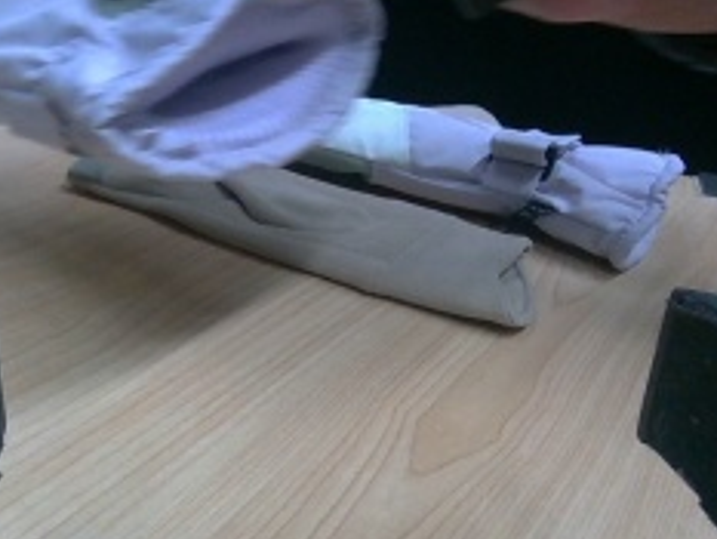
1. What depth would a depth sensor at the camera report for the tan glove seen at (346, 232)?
32.6 centimeters
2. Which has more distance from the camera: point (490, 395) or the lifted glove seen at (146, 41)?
point (490, 395)
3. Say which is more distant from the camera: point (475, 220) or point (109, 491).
point (475, 220)
